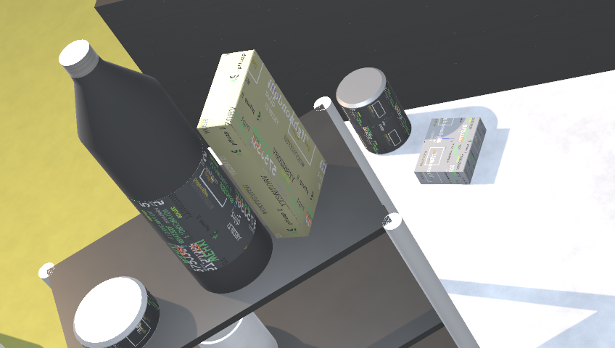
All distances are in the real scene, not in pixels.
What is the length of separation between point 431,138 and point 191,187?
654mm

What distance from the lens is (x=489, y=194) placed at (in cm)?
171.6

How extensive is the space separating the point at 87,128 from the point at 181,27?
0.813 meters

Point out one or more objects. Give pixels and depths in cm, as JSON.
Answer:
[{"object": "box", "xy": [263, 144], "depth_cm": 123.2}]

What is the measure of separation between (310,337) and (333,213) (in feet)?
0.666

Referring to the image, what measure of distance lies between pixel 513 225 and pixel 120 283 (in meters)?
0.575

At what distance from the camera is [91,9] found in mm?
4083

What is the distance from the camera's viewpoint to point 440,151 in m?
1.760

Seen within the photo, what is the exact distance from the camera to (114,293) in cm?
131.2

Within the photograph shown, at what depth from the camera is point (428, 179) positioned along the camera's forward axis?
1761 mm

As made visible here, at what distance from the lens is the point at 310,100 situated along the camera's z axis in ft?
6.646

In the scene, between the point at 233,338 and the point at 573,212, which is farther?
the point at 573,212

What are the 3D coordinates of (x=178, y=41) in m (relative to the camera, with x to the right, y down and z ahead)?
(-0.194, -0.200, 1.959)

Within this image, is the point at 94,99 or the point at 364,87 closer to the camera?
the point at 94,99

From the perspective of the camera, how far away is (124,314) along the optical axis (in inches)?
50.72

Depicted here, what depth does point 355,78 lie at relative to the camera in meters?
1.798

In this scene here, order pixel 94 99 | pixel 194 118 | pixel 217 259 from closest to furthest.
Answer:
pixel 94 99 → pixel 217 259 → pixel 194 118

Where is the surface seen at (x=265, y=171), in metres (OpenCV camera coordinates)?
(-0.040, -0.002, 1.230)
